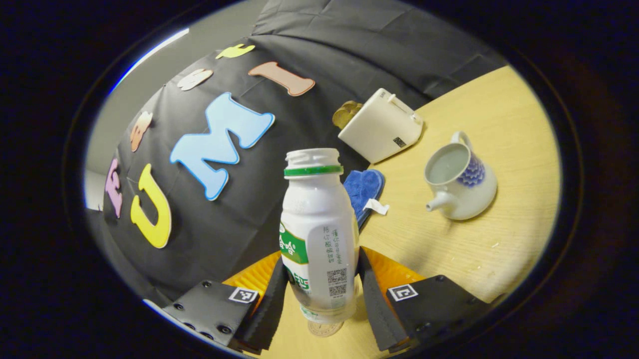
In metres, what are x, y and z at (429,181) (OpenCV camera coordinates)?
(0.107, 0.000, 0.130)

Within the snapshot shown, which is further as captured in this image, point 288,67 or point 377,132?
point 288,67

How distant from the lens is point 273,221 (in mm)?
481

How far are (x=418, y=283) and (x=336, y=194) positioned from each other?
3.12 inches

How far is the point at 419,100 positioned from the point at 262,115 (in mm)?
641

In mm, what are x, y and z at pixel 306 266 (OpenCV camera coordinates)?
(-8, 59, 85)

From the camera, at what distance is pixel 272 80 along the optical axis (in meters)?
0.516

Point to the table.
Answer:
(499, 124)

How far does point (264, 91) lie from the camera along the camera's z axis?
0.513m

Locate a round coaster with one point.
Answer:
[324,328]

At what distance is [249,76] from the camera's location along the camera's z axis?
508mm

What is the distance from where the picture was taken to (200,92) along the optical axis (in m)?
0.471

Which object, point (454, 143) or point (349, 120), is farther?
point (349, 120)

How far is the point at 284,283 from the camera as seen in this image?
0.092 meters

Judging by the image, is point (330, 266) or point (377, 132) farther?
point (377, 132)

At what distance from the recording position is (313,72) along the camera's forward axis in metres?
0.525

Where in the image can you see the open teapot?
[461, 182]

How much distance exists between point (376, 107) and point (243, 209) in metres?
0.498

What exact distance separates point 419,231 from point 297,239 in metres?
0.180

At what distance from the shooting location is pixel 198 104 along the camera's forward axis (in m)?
0.461
